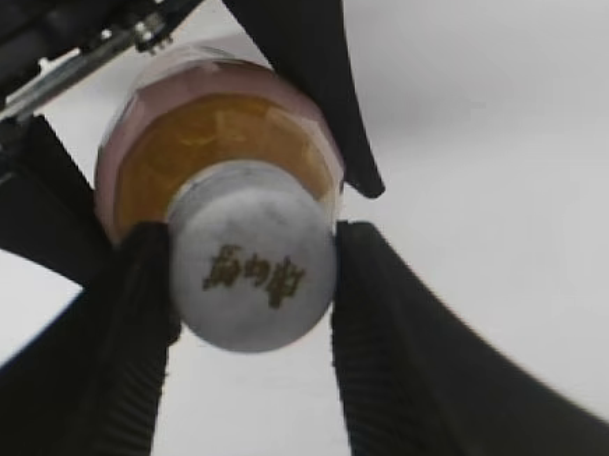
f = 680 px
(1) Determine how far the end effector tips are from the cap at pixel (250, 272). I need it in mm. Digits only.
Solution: 6
